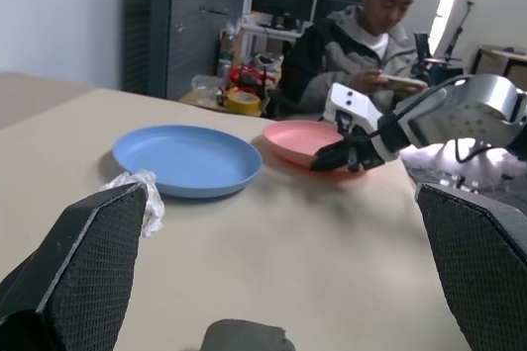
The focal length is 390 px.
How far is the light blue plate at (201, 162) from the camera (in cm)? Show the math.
Physical span ~ 18.0 cm
Edge pixels: (118, 162), (262, 162)
Apparent span = 262 - 118 = 144 px
Distance = focal length * physical span / apparent span = 390 * 18.0 / 144 = 48.8 cm
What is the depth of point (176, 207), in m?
0.429
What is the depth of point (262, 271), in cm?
35.4
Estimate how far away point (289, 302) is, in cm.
32.3
